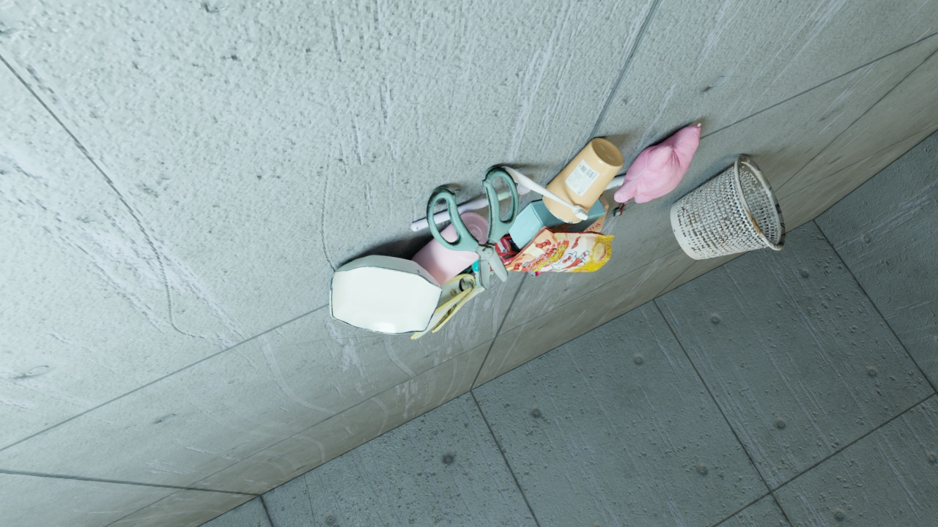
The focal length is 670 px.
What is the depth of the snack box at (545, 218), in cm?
117.0
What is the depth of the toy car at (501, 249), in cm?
119.4
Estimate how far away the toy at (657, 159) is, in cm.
115.9
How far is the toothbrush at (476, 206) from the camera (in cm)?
96.6
